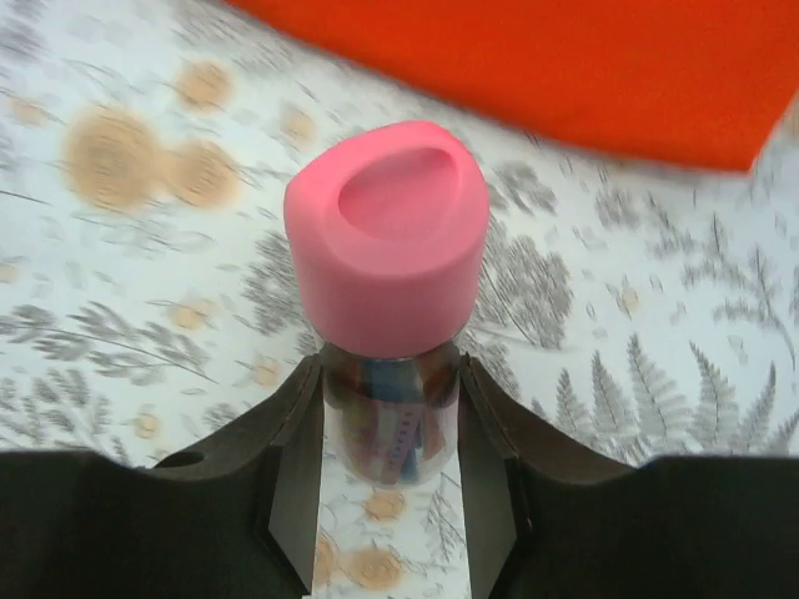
the orange cloth observed depth ... 186 mm
the pink cap width (real) ... 40 mm
the pink cap depth value ... 93 mm
the pink cap at column 387, row 212 ↔ the orange cloth at column 687, row 81 distance ... 162 mm
